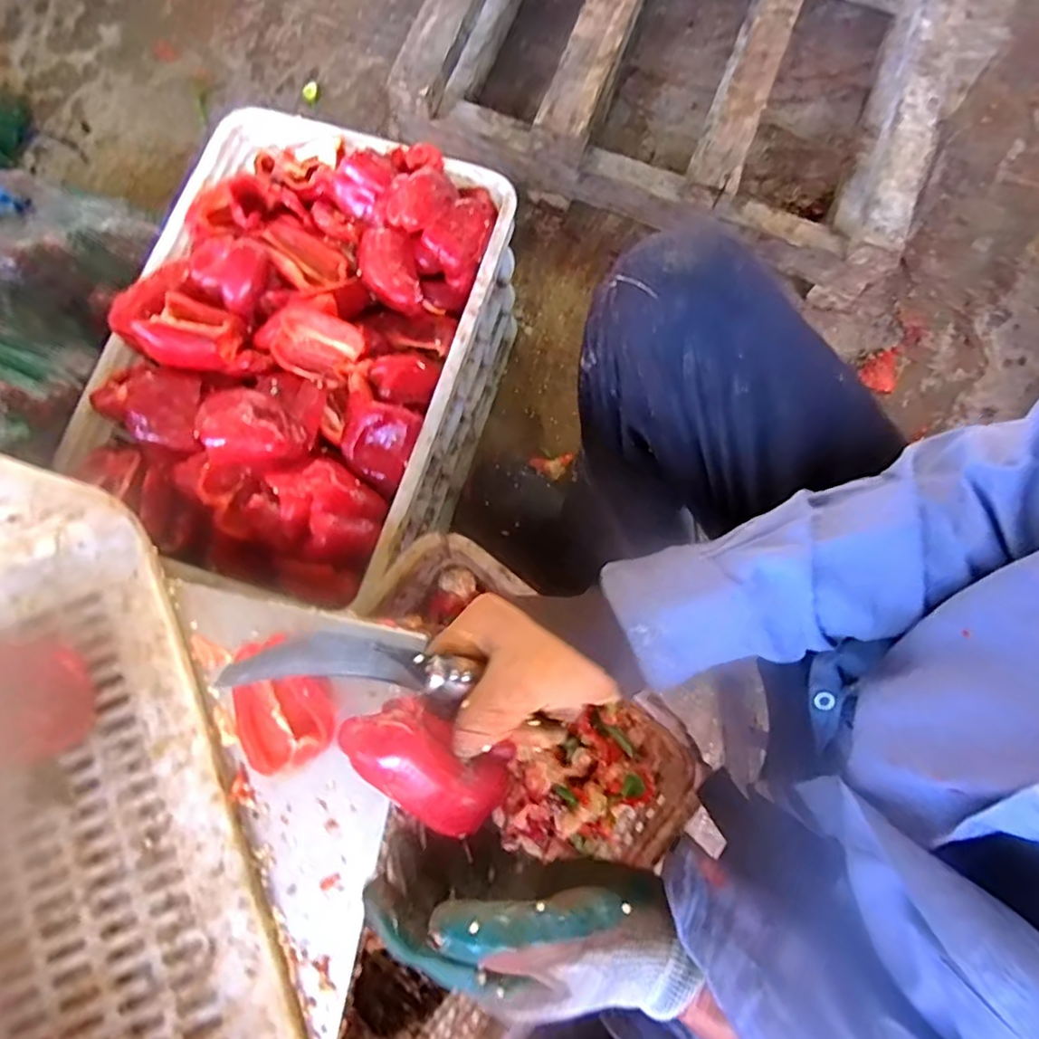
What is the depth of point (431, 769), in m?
0.329
